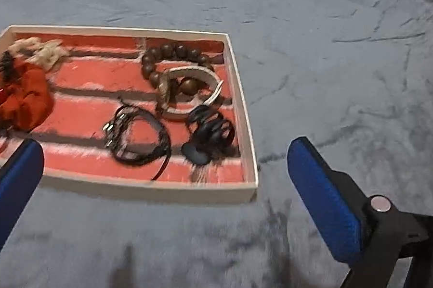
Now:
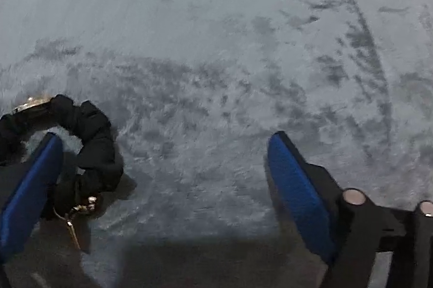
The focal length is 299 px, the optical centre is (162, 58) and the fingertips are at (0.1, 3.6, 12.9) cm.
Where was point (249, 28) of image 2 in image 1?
[166, 283]
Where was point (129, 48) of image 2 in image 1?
out of view
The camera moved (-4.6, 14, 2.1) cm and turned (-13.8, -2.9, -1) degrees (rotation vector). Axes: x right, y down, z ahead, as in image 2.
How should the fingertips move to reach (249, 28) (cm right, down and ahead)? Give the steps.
Match in image 1: (166, 283)
Lens distortion: too large to triangulate
Depth by eye ~ 18.7 cm
Right of the camera ~ 5.6 cm
Down from the camera ~ -1.9 cm
Offset = (right, down, depth) - fingertips = (5.6, -1.9, 18.7) - (0.1, 3.6, 12.9) = (5.5, -5.5, 5.8) cm
If I closed now, would that point be between the fingertips? no
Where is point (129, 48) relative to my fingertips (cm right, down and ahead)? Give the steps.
Match in image 1: out of view, so can't triangulate
Depth by eye ~ 17.3 cm
Right of the camera = (x - centre x) * depth / focal length = (129 - 162) * 17.3 / 299 = -1.9 cm
Down from the camera = (y - centre y) * depth / focal length = (48 - 58) * 17.3 / 299 = -0.6 cm
Offset = (right, down, depth) - fingertips = (-1.9, -0.6, 17.3) - (0.1, 3.6, 12.9) = (-2.0, -4.2, 4.4) cm
If I closed now, would that point be between the fingertips? no
